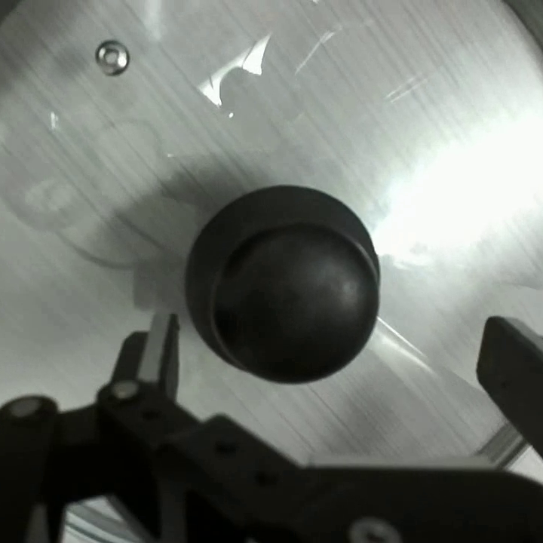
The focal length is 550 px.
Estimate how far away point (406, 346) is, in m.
0.22
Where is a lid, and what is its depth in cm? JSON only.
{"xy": [120, 111], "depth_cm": 19.1}
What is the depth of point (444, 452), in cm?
22.9
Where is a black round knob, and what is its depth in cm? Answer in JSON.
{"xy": [280, 268], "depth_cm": 15.3}
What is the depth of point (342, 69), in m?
0.19
